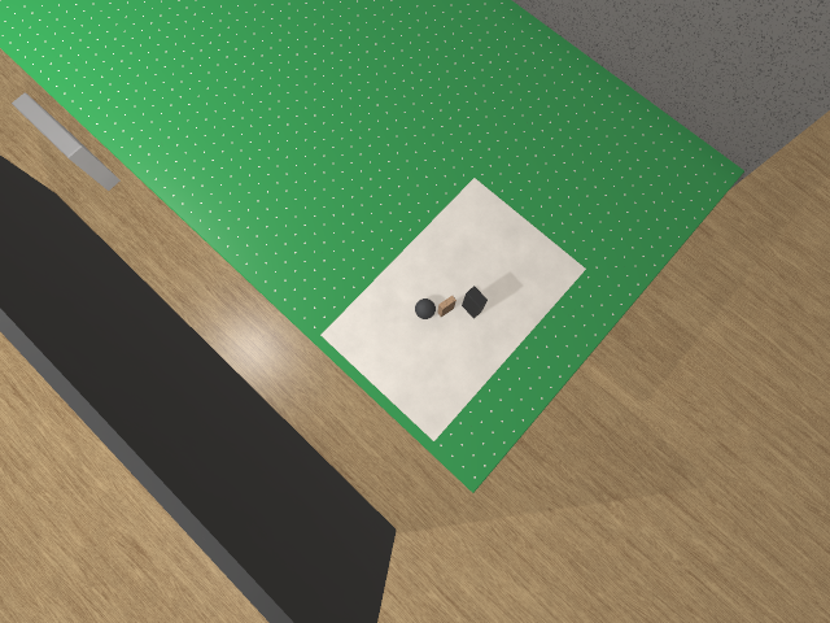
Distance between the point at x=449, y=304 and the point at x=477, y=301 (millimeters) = 55 millimeters
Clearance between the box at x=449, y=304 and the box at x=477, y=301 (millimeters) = 16 millimeters
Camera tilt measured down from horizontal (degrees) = 76 deg
